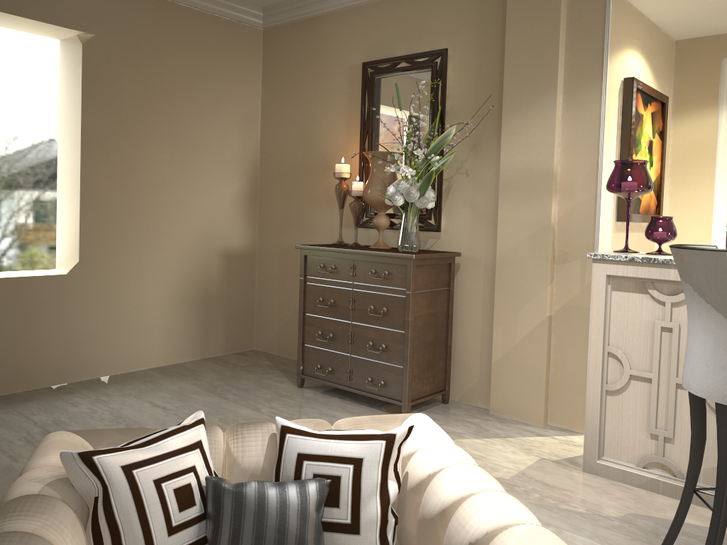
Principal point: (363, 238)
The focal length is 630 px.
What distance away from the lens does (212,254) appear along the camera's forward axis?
4.18m

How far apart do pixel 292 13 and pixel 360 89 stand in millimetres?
811

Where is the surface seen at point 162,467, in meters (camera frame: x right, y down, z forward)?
(-0.34, 0.38, 1.05)

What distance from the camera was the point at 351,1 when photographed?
12.5 feet

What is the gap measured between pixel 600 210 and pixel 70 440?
2.42 m

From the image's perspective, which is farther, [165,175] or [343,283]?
[165,175]

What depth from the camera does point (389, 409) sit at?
3.22 m

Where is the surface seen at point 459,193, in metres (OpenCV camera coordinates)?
(0.52, -0.24, 3.38)

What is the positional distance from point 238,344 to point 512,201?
2.25 meters

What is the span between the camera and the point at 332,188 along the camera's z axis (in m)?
3.99

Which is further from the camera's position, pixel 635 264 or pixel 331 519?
pixel 635 264

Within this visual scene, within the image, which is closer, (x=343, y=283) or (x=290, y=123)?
(x=343, y=283)

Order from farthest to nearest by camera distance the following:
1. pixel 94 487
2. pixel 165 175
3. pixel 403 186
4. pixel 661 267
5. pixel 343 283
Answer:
pixel 165 175
pixel 343 283
pixel 403 186
pixel 661 267
pixel 94 487

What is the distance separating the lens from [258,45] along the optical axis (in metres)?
4.38

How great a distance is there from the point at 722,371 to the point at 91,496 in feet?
4.99

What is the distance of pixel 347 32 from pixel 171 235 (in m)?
1.68

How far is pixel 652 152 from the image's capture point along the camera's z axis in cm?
332

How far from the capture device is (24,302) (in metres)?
3.30

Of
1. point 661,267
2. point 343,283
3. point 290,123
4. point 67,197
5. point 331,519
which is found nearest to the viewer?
point 331,519

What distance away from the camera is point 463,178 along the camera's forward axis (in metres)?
3.36

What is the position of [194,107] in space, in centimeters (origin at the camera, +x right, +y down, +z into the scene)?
(-108, -84, 402)

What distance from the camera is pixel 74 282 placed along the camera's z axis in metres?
3.49

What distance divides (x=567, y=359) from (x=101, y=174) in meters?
2.70
